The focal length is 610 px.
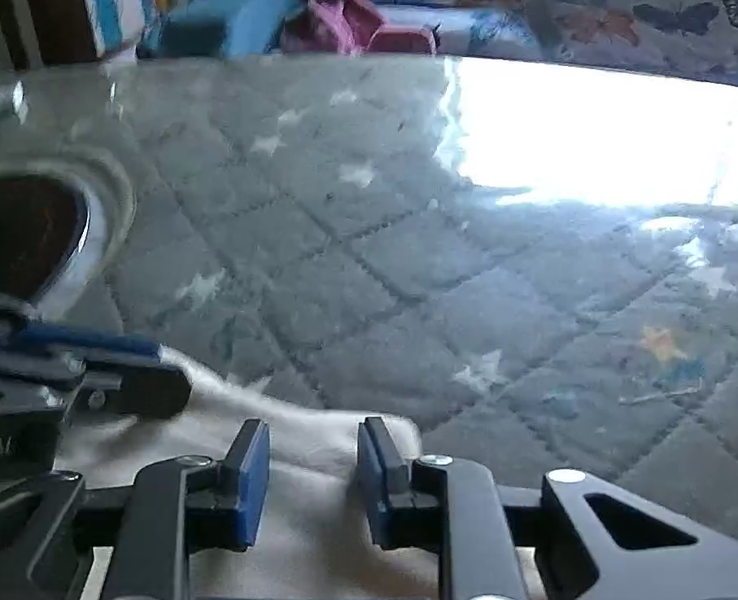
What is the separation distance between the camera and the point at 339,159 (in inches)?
14.05

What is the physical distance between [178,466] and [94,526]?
19 mm

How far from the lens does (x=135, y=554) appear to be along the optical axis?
6.6 centimetres

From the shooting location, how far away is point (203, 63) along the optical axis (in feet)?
1.737

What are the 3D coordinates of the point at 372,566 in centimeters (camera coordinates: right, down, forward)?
(0.2, 6.3, 13.4)

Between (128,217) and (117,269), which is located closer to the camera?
(117,269)

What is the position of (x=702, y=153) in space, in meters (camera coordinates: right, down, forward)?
(0.224, -0.095, 0.352)

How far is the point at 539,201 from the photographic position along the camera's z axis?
0.311 meters

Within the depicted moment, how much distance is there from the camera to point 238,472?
10.1 cm

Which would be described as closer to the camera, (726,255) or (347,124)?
(726,255)

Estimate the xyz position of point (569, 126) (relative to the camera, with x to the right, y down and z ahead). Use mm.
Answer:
(137, -115, 382)

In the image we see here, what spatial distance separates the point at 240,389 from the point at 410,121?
0.252 metres

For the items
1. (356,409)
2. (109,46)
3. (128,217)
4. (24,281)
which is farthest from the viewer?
(109,46)

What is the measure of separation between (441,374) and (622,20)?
5.401 ft

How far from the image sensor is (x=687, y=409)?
200mm

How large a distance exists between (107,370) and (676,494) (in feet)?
0.595

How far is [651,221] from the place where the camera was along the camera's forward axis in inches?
11.57

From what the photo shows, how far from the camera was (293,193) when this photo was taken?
1.084 feet

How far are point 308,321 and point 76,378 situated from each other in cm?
12.3

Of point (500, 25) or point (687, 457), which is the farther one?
point (500, 25)

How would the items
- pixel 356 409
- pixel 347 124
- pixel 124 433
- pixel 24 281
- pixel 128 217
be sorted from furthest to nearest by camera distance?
pixel 347 124 → pixel 128 217 → pixel 24 281 → pixel 356 409 → pixel 124 433

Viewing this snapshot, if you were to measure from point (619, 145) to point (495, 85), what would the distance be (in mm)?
123

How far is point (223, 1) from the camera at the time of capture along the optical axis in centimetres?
132.6
